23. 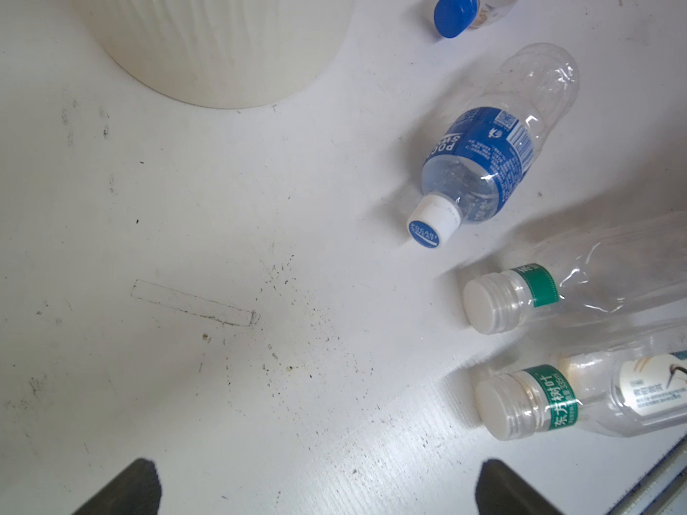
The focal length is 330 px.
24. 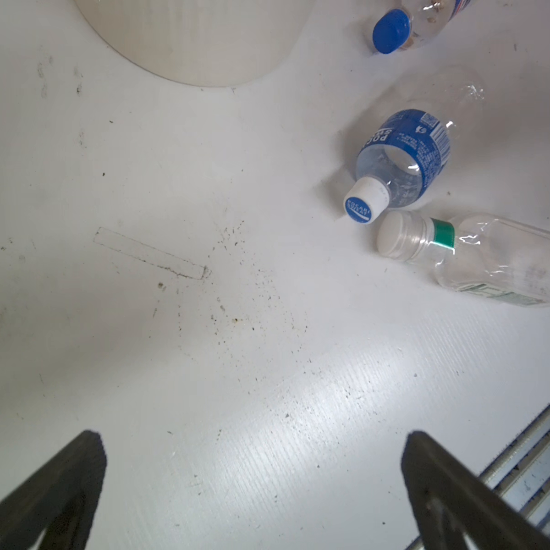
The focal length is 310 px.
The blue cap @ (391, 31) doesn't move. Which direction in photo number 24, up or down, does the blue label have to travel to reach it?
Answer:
up
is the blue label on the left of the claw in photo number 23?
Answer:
no
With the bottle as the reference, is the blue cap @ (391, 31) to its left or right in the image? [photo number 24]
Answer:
left
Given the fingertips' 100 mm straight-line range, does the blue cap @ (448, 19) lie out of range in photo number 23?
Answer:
yes
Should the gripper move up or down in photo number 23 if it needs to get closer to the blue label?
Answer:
up
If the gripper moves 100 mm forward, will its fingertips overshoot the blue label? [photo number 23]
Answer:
no
